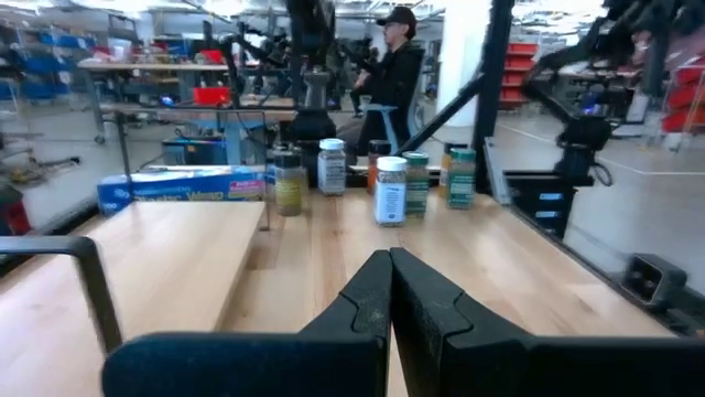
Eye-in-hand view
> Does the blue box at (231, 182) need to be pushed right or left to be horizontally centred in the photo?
right
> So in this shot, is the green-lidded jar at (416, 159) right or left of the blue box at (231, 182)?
right
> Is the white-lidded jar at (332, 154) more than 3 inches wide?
no
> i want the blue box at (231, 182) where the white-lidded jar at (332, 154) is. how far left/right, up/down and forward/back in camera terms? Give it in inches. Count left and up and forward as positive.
(-7.1, 2.1, 1.4)
